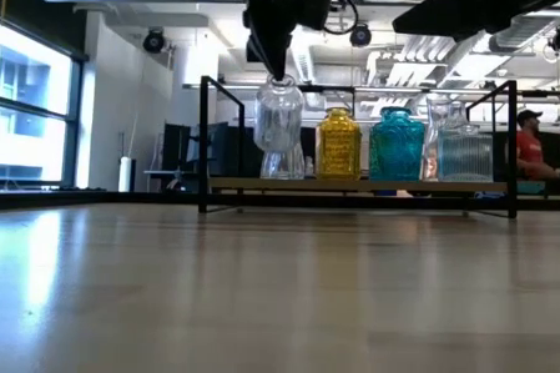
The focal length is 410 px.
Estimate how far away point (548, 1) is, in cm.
27.8
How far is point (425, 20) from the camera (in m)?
0.353
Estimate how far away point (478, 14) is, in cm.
34.2
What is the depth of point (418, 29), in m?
0.356
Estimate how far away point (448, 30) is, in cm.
35.7
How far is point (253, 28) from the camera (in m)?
0.501
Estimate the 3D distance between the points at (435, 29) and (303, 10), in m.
0.250
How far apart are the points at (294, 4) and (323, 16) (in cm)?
4.3
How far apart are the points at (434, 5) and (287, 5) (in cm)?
22.3
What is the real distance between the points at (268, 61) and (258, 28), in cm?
4.3
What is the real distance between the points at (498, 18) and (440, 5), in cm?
6.6
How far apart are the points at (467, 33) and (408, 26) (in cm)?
5.8
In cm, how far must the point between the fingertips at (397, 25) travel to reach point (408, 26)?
1.1
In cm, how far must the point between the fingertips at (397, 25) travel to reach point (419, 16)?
2.1
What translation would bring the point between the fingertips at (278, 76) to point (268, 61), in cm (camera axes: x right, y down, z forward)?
-1.2, -1.8, -0.6
